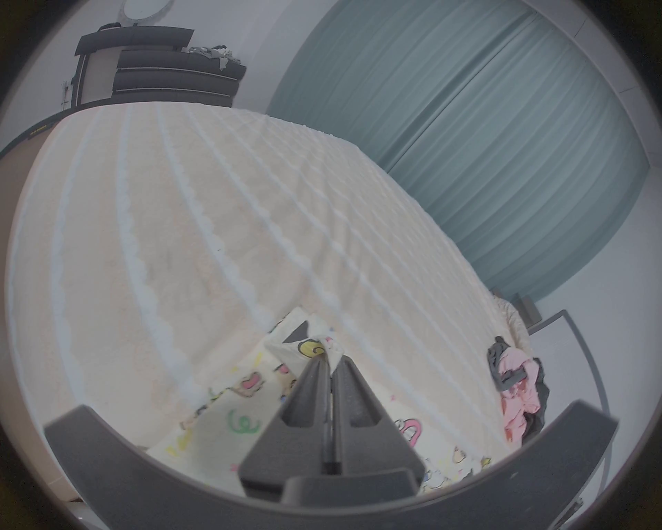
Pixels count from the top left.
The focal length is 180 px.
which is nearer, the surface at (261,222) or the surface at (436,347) The surface at (261,222).
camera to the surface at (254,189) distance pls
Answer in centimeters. 24.1 centimeters.
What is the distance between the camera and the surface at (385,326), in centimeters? 22.4 centimeters.
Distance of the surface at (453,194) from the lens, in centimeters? 112.5 centimeters.
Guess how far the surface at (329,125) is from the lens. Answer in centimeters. 136.6 centimeters.
